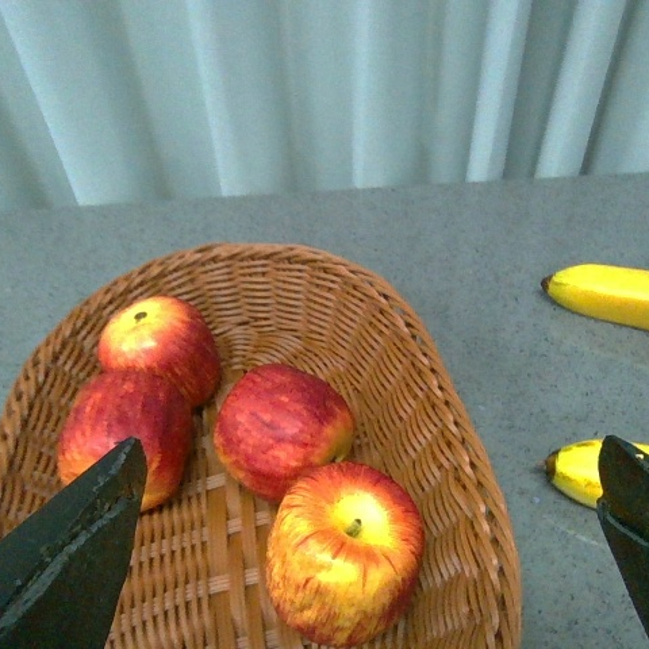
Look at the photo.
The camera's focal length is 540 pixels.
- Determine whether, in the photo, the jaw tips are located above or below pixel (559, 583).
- above
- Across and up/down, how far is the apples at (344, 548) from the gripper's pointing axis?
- right by 3 mm, then down by 111 mm
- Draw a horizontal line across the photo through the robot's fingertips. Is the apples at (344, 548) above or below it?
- below
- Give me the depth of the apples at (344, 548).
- 213 mm
